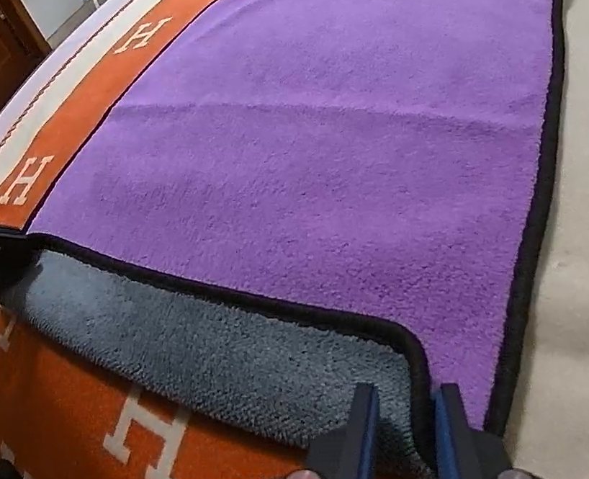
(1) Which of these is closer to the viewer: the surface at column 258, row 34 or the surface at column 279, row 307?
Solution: the surface at column 279, row 307
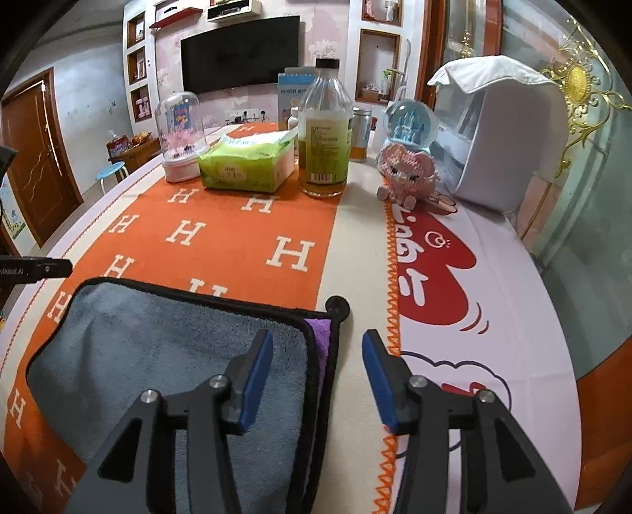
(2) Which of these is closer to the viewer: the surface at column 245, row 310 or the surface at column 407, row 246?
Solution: the surface at column 245, row 310
